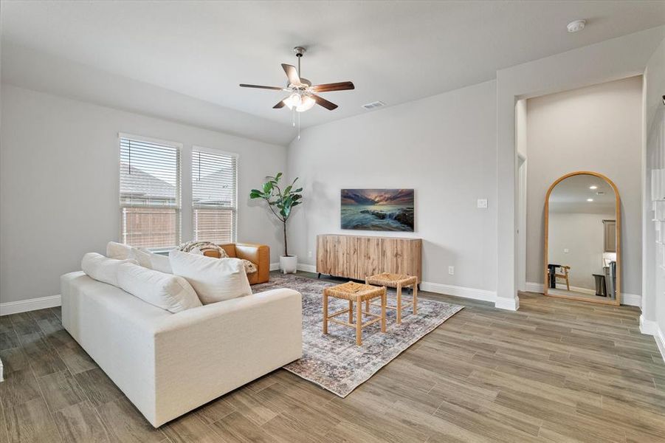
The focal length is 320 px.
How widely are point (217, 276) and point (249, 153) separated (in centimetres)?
473

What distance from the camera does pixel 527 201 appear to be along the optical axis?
5160mm

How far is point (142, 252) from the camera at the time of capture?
10.6 ft

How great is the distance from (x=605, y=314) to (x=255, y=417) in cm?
430

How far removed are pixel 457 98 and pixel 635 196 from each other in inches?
106

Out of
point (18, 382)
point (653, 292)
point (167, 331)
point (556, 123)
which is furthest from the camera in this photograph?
point (556, 123)

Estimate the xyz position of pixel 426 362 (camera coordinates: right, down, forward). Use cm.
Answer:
(78, 117, 266)

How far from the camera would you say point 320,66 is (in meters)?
3.97

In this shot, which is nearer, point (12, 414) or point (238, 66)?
point (12, 414)

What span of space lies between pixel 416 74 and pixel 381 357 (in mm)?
3545

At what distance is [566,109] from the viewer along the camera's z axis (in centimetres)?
480

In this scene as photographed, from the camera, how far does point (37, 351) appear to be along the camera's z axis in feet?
9.30

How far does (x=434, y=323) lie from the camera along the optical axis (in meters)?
3.57

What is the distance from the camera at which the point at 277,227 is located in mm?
7082

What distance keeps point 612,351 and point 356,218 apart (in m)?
3.91

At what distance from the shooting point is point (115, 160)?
4.70 metres

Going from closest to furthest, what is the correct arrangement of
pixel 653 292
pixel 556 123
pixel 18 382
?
pixel 18 382 < pixel 653 292 < pixel 556 123

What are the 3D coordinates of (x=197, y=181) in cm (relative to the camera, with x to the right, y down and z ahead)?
(-241, -70, 572)

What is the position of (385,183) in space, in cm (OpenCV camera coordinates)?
(93, -67, 563)

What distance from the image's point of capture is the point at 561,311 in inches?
159

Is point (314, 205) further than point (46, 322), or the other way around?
point (314, 205)

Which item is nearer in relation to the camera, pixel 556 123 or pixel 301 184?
pixel 556 123

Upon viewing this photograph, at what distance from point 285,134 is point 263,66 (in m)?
2.85
